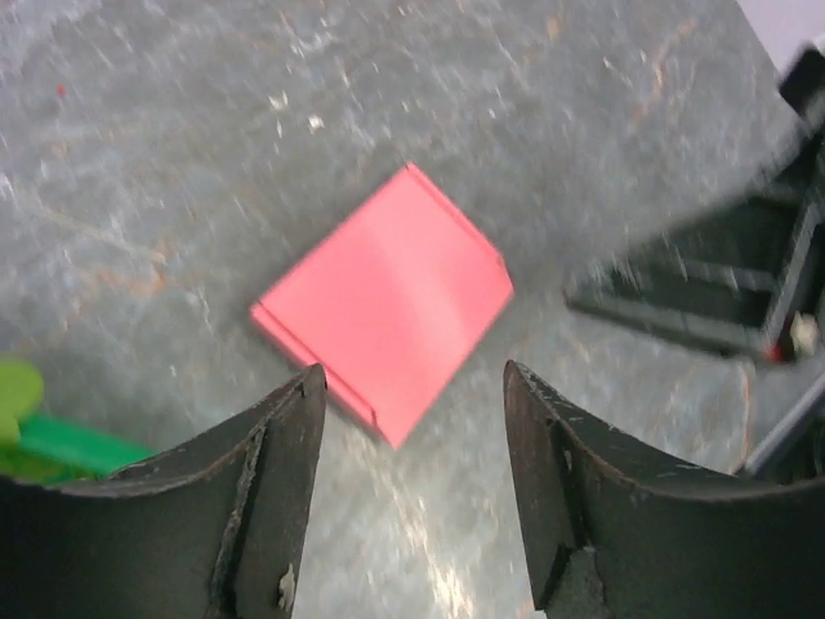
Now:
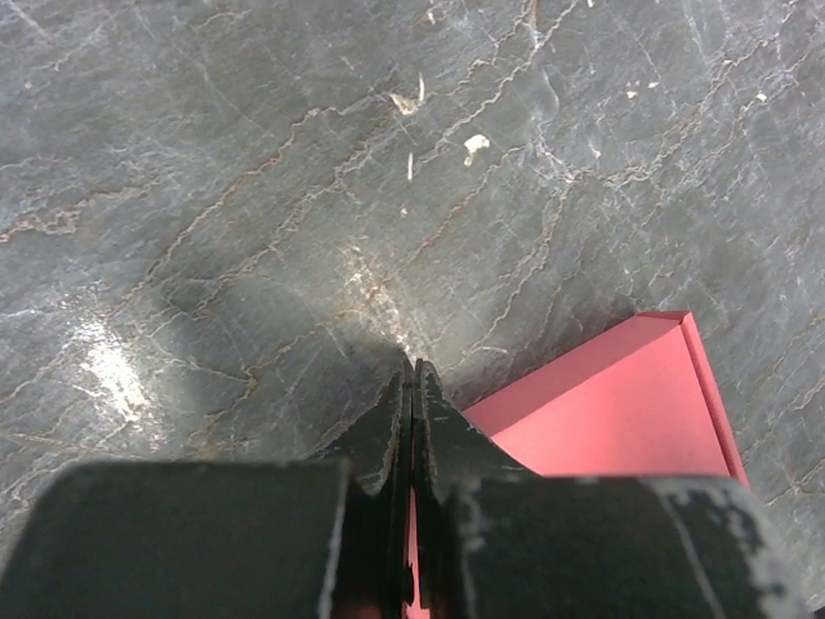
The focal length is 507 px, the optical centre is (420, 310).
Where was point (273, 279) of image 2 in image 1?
[206, 170]
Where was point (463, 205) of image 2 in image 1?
[309, 148]
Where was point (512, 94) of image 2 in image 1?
[334, 102]
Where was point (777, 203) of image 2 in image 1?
[519, 168]
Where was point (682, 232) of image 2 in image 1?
[452, 176]
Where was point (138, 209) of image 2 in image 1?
[143, 133]
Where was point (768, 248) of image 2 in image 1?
[519, 192]
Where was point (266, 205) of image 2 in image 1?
[204, 138]
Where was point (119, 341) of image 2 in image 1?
[126, 187]
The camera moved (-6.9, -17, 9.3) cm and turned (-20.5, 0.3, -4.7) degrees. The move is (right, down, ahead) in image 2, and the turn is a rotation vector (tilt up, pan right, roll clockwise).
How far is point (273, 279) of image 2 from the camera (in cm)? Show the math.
Match in image 1: (206, 170)
Lens distortion: small
Without the rotation = (206, 170) rotated by (20.5, -0.3, 4.7) degrees = (183, -81)
Parallax in y = -81 − 279 = -360 px
Pixels from centre = -81 − 310 = -391 px
Depth = (focal length × move down − pixels from centre × move ahead) ÷ parallax = (507 × (-17) − (-391) × 9.3) ÷ (-360) = (-8619 − (-3636.3)) ÷ (-360) = -4982.7 ÷ (-360) = 13.8 cm
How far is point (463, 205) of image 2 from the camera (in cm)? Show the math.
Match in image 1: (309, 148)
Lens distortion: small
Without the rotation = (309, 148) rotated by (20.5, -0.3, 4.7) degrees = (307, -101)
Parallax in y = -101 − 205 = -306 px
Pixels from centre = -101 − 310 = -411 px
Depth = (focal length × move down − pixels from centre × move ahead) ÷ parallax = (507 × (-17) − (-411) × 9.3) ÷ (-306) = (-8619 − (-3822.3)) ÷ (-306) = -4796.7 ÷ (-306) = 15.7 cm
